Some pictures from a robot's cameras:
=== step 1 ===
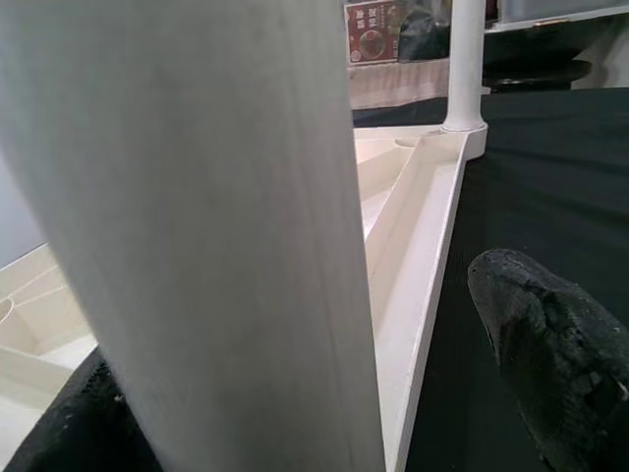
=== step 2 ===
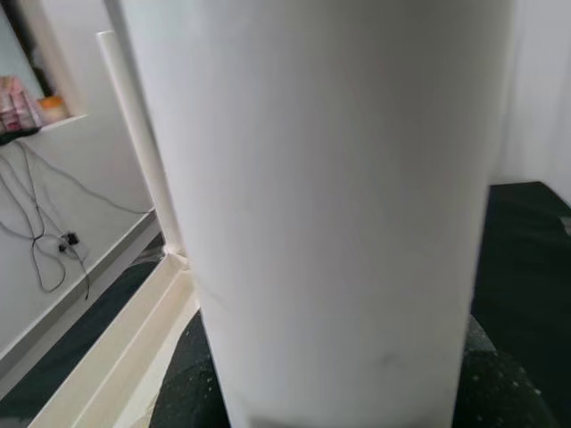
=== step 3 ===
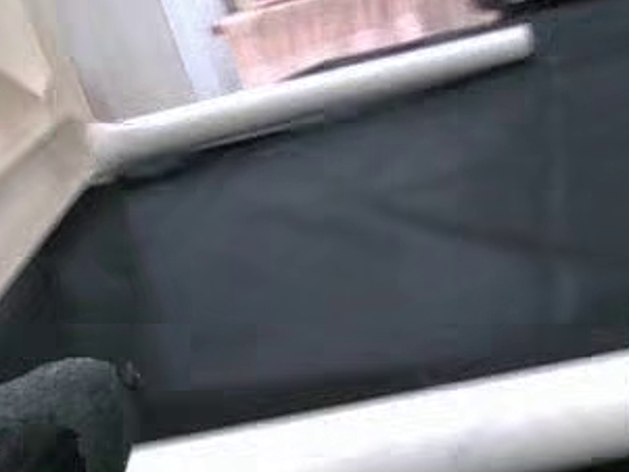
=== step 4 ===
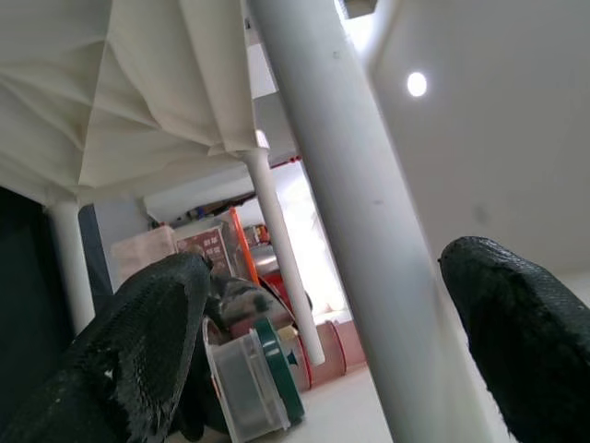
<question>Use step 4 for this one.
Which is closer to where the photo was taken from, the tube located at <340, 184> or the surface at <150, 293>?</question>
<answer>the surface at <150, 293></answer>
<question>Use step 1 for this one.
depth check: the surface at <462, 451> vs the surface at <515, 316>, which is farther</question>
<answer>the surface at <462, 451></answer>
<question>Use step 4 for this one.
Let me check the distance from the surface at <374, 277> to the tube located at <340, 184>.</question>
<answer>~26 millimetres</answer>
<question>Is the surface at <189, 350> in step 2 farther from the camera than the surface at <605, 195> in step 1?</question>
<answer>no</answer>
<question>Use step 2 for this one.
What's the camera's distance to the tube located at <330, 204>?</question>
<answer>~50 millimetres</answer>
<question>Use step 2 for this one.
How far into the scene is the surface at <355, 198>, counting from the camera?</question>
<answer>~50 millimetres</answer>
